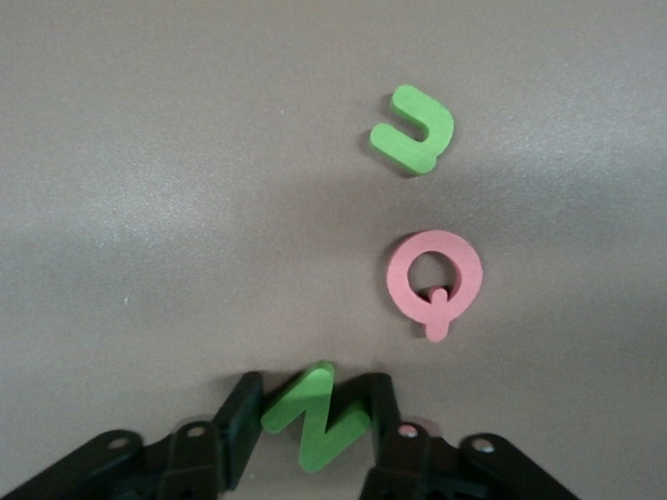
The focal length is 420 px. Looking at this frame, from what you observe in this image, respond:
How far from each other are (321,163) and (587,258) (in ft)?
0.335

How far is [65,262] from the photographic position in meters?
0.153

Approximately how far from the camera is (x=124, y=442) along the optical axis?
0.354 ft

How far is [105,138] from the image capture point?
0.487ft

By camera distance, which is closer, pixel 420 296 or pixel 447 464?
pixel 447 464

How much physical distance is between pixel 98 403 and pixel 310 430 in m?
0.082

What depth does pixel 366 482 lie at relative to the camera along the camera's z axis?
88 mm

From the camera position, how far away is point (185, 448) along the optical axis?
10.7 cm

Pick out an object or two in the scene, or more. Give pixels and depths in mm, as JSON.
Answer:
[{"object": "green zigzag letter", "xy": [321, 424], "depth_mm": 149}]

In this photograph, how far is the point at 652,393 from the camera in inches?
6.05

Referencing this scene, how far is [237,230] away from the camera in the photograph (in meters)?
0.151

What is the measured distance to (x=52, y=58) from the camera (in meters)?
0.146

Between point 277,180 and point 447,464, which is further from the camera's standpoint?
point 277,180

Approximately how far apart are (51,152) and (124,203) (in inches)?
1.22

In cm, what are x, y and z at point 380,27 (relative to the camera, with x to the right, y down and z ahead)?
(1.6, -7.6, 14.3)

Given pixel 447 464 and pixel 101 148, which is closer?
pixel 447 464

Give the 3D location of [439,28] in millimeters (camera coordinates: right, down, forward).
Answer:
(36, -76, 142)

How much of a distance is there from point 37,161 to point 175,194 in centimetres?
5.1
